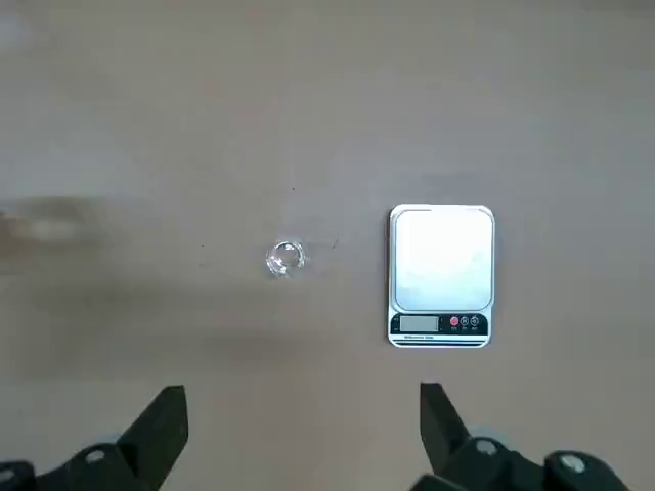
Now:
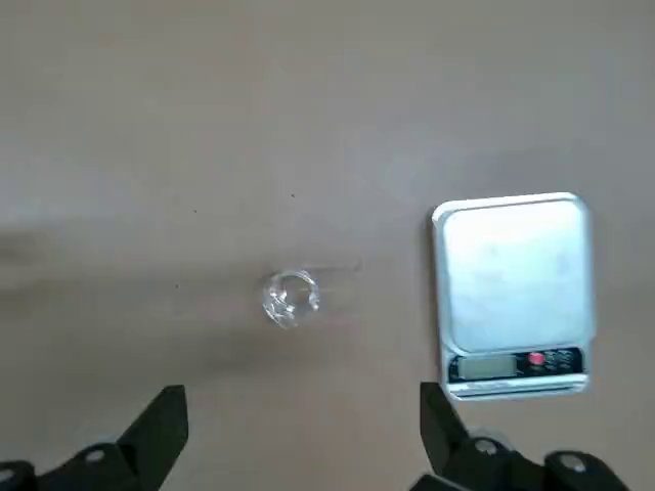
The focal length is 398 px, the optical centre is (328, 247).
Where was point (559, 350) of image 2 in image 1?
[469, 315]
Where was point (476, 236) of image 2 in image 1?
[418, 230]
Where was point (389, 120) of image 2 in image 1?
[367, 143]
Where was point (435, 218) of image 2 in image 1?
[392, 215]
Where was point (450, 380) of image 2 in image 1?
[392, 331]
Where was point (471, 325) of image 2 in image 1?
[410, 292]
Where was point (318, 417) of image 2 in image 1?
[296, 352]
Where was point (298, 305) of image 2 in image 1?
[290, 266]
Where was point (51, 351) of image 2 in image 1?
[105, 284]
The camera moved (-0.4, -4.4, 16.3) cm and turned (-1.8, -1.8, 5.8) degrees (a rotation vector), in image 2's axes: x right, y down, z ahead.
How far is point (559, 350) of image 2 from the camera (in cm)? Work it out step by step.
Match in image 1: (469, 315)
Lens distortion: small
Without the rotation = (469, 315) rotated by (1.8, 1.8, -5.8) degrees = (488, 288)
Disparity in x = 488 - 559 = -71 px
Pixels from centre = 488 - 328 = 160 px
Depth = (focal length · move right - pixels from centre · move ahead) / disparity = (398 · (-0.4) - 160 · 16.3) / (-71) = (-159.2 - 2608) / (-71) = -2767.2 / (-71) = 39.0 cm
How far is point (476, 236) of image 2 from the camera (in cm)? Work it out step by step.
Match in image 1: (418, 230)
Lens distortion: small
Without the rotation = (418, 230) rotated by (1.8, 1.8, -5.8) degrees = (429, 208)
Disparity in x = 429 - 476 = -47 px
Pixels from centre = 429 - 328 = 101 px
Depth = (focal length · move right - pixels from centre · move ahead) / disparity = (398 · (-0.4) - 101 · 16.3) / (-47) = (-159.2 - 1646.3) / (-47) = -1805.5 / (-47) = 38.4 cm
